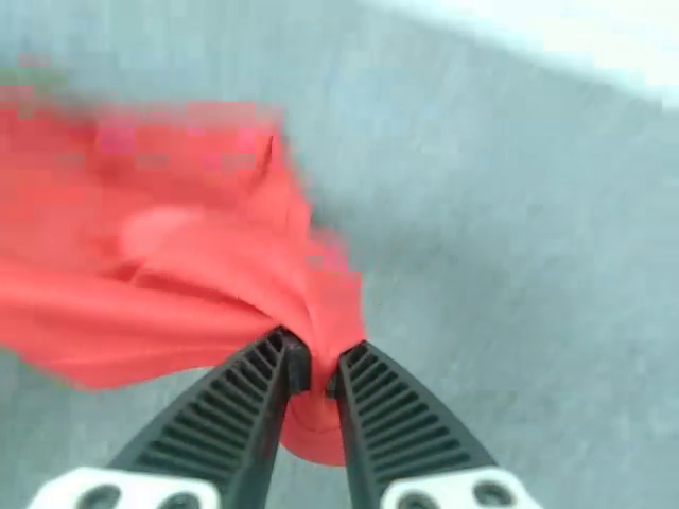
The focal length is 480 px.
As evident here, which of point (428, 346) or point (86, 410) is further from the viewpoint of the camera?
point (428, 346)

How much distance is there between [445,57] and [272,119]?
0.545 ft

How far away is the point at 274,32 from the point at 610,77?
0.314m

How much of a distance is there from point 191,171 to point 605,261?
339 mm

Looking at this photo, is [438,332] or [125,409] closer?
[125,409]

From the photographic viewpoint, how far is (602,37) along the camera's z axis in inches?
17.07

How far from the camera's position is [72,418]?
301 millimetres

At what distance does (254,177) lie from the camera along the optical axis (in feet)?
1.059

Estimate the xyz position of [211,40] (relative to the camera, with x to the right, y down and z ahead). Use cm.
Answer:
(-11.1, -17.1, 38.4)

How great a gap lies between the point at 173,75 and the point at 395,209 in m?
0.201

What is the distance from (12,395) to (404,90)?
361 mm

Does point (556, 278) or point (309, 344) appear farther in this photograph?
point (556, 278)

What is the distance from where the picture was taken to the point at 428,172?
0.395 meters

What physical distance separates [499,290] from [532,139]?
14.2cm

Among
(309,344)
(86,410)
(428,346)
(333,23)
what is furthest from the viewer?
(333,23)

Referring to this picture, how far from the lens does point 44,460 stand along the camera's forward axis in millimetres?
292

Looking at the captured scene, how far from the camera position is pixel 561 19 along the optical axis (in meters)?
0.425

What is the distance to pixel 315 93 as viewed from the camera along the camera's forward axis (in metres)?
0.391

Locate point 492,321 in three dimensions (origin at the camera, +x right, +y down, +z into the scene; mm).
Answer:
(111, 52, 373)

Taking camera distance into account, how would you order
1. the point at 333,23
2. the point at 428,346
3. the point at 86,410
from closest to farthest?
the point at 86,410, the point at 428,346, the point at 333,23

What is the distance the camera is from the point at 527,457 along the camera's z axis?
1.149 feet

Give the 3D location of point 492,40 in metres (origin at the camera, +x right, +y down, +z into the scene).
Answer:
(0.130, -0.195, 0.438)

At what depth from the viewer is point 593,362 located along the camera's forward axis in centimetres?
38.1
